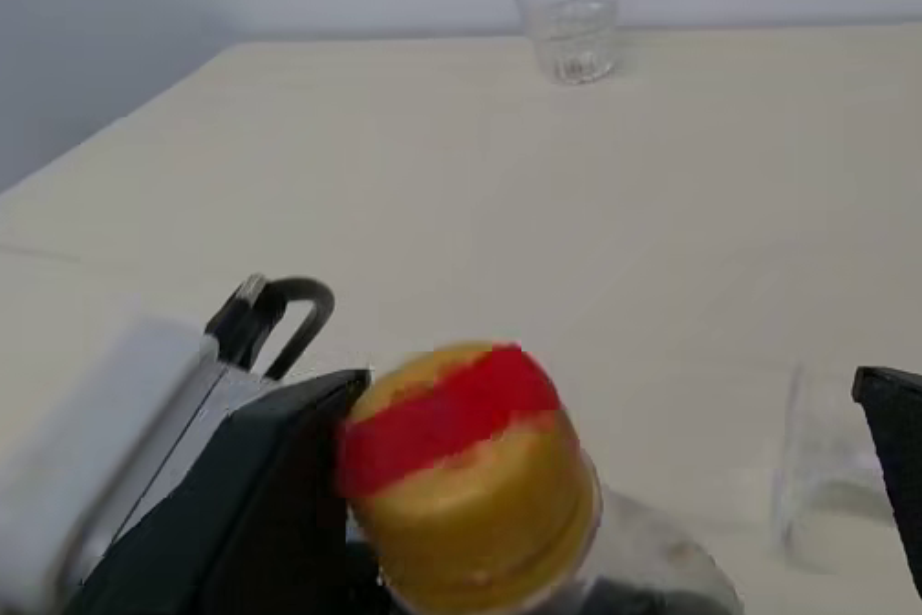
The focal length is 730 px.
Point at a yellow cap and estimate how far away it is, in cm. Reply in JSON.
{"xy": [474, 531], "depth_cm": 7.2}
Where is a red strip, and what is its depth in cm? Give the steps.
Position in the image: (500, 390)
Endpoints: (340, 464), (542, 371)
Size in pixels = √((542 − 340)² + (464 − 371)²) = 222 px
True size ≈ 2.5 cm
Distance = focal length × true size / size in pixels = 730 × 2.5 / 222 = 8.2 cm
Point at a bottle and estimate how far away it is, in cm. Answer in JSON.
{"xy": [483, 460], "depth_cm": 7.3}
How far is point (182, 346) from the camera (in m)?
0.118
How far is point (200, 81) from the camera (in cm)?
82.2
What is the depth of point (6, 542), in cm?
9.5
